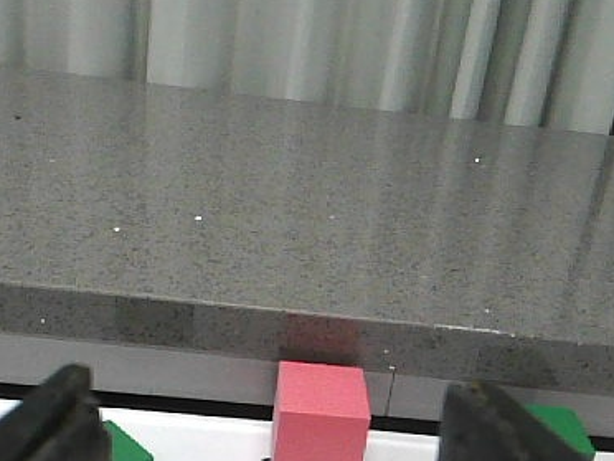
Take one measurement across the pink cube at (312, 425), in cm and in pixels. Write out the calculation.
Actual size ≈ 6.1 cm
Endpoints: (273, 422), (366, 430)
Size in the image = √((366 - 273)² + (430 - 422)²) = 93 px
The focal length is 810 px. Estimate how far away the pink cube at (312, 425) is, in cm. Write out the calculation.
Depth = focal length · actual size / size in the image = 810 · 6.1 / 93 = 53.1 cm
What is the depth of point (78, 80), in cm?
111.6
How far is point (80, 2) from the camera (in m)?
1.099
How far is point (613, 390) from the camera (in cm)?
59.6
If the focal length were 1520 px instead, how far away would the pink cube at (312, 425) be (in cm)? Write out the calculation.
Depth = focal length · actual size / size in the image = 1520 · 6.1 / 93 = 99.7 cm
